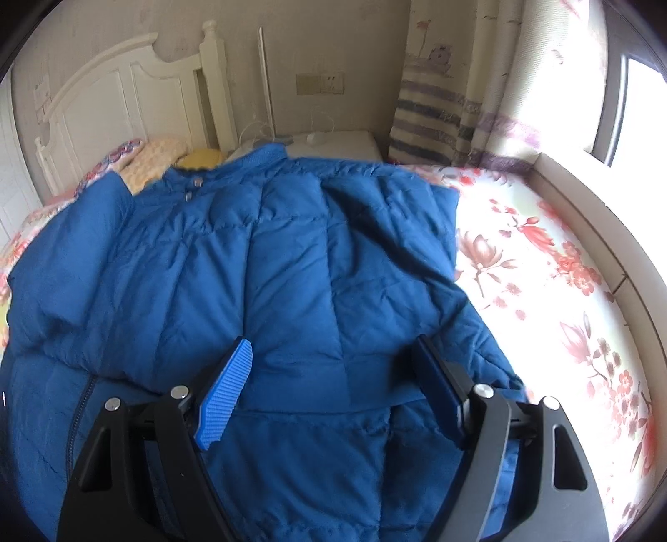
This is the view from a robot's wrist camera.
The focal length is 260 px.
From where this photo was taken, how far away is point (x=385, y=375) in inches?
Answer:
around 4.6 inches
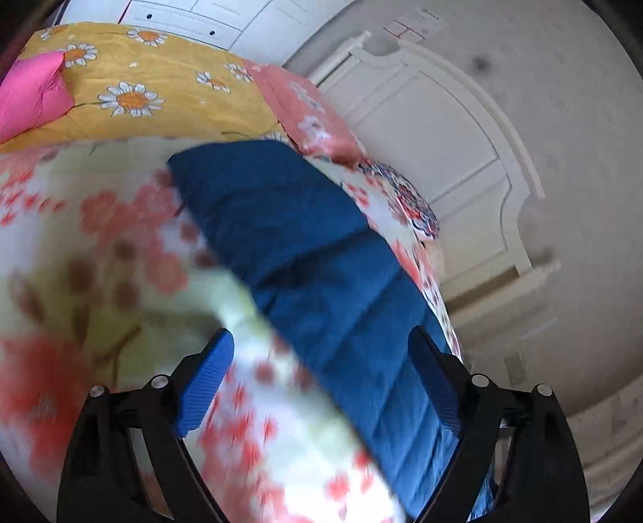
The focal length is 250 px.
From where this photo was taken, how far away is point (x=438, y=165) in inches?
Answer:
around 35.8 inches
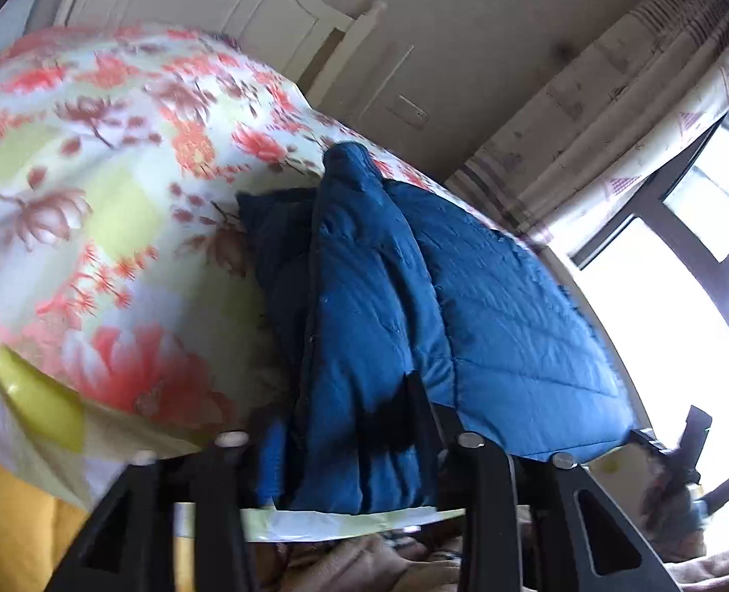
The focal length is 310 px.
From where this photo was taken, how far away is point (x=474, y=186) in inches?
Answer:
around 44.1 inches
